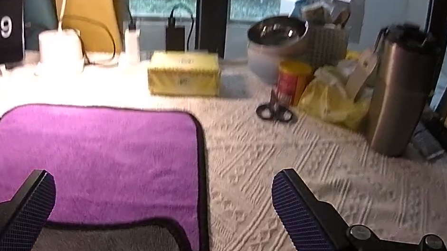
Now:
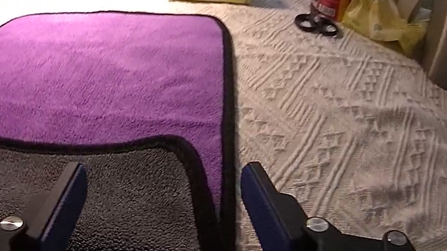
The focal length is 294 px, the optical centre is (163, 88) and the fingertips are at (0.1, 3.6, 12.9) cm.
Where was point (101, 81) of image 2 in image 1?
[105, 173]
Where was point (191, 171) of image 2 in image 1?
[179, 240]
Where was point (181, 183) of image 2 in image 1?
[173, 248]
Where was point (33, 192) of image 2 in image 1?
out of view
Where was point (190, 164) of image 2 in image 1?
[178, 235]
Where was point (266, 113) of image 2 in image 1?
[230, 195]
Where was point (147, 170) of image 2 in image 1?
[148, 240]
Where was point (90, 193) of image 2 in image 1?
out of view
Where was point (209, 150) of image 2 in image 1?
[190, 224]
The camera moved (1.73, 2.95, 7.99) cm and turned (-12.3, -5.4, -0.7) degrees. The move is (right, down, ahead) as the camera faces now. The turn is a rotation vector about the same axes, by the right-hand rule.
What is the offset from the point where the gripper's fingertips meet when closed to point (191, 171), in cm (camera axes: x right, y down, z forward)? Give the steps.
Match in image 1: (179, 240)
Lens distortion: too large to triangulate
Estimated depth ≈ 14.4 cm
Right of the camera = (x − centre x) × depth / focal length = (191 − 163) × 14.4 / 294 = 1.4 cm
Down from the camera = (y − centre y) × depth / focal length = (171 − 88) × 14.4 / 294 = 4.1 cm
From the fingertips = (right, down, depth) − fingertips = (1.4, 4.1, 14.4) − (0.1, 3.6, 12.9) = (1.3, 0.5, 1.5) cm
Between the fingers? maybe
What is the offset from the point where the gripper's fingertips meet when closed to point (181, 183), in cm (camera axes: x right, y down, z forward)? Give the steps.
Match in image 1: (173, 248)
Lens distortion: large, but it mostly cancels out here
Corrected for the turn = (173, 248) rotated by (12.3, 5.4, 0.7) degrees = (198, 175)
Shift in x = 198 − 181 = 17 px
Pixels from centre = 198 − 163 = 35 px
Depth = (focal length × move right − pixels from centre × move ahead) / shift = (294 × 1.73 − 35 × 7.99) / 17 = (508.62 − 279.65) / 17 = 228.97 / 17 = 13.5 cm
Right of the camera = (x − centre x) × depth / focal length = (181 − 163) × 13.5 / 294 = 0.8 cm
Down from the camera = (y − centre y) × depth / focal length = (183 − 88) × 13.5 / 294 = 4.4 cm
From the fingertips = (right, down, depth) − fingertips = (0.8, 4.4, 13.5) − (0.1, 3.6, 12.9) = (0.7, 0.8, 0.6) cm
Between the fingers? yes
